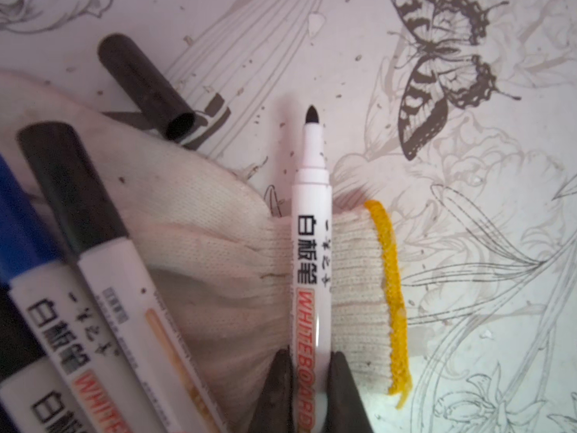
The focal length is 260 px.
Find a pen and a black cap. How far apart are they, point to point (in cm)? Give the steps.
Pen: at (312, 188), depth ≈ 8.2 cm
Black cap: at (85, 213), depth ≈ 7.1 cm
Difference in the image plane ≈ 6.2 cm
Depth difference = 8.2 − 7.1 = 1.1 cm
Distance = √(difference in the image plane² + depth difference²) = √(6.2² + 1.1²) = 6.3 cm
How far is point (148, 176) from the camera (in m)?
0.09
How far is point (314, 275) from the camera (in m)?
0.08
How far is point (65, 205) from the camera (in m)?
0.07
